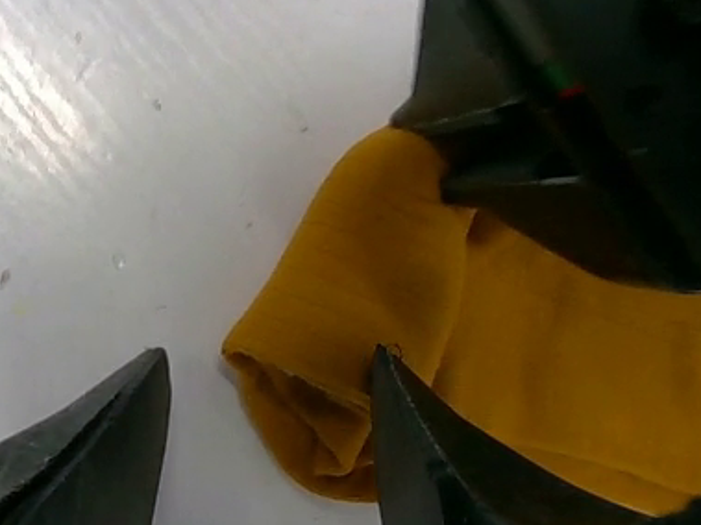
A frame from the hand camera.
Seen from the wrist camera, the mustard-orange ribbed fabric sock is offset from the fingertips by 10.7 cm to the right.
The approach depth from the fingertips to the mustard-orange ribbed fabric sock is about 2.3 cm.
